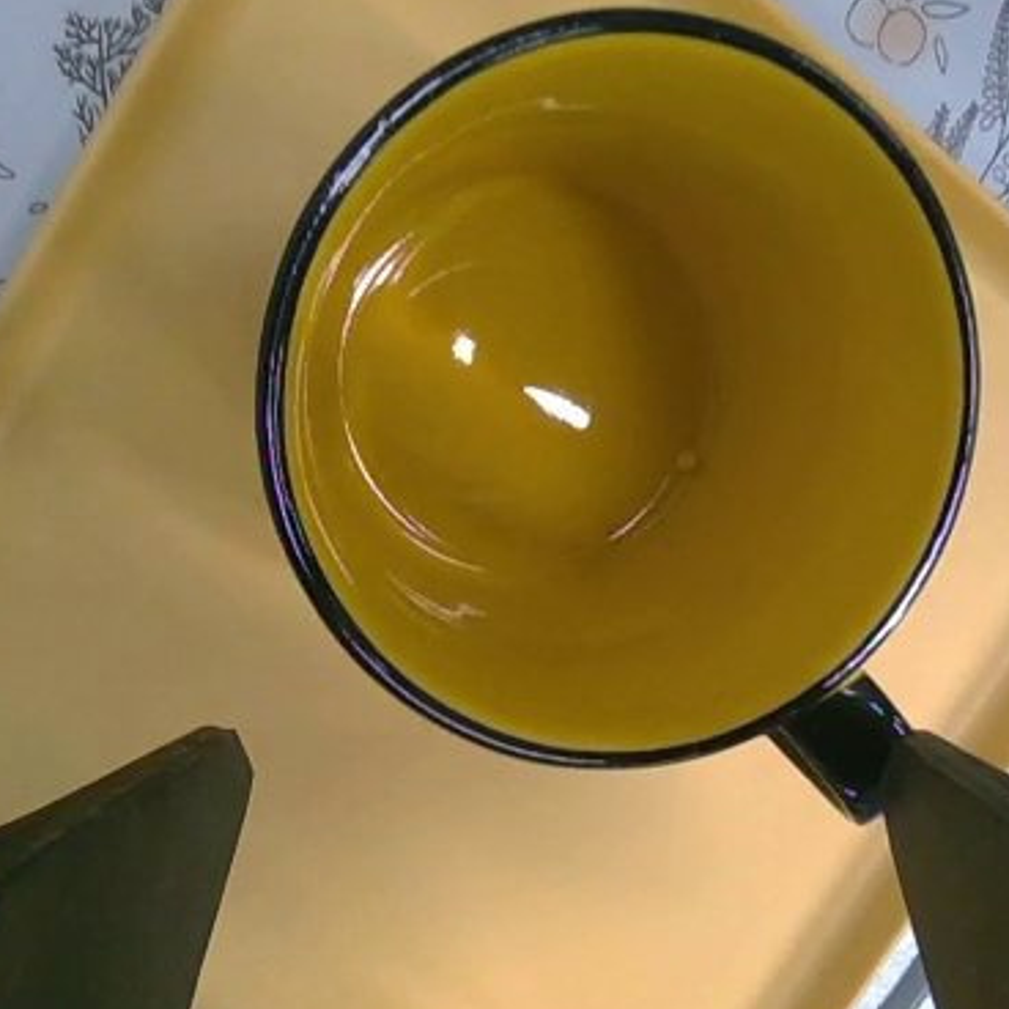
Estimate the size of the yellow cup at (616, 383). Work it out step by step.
Actual span ≈ 8.4 cm
Endpoints: (616, 12), (616, 763)
Span in pixels = 763 − 12 = 751 px
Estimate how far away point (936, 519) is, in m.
0.134
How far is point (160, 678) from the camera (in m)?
0.201
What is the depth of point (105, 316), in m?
0.184
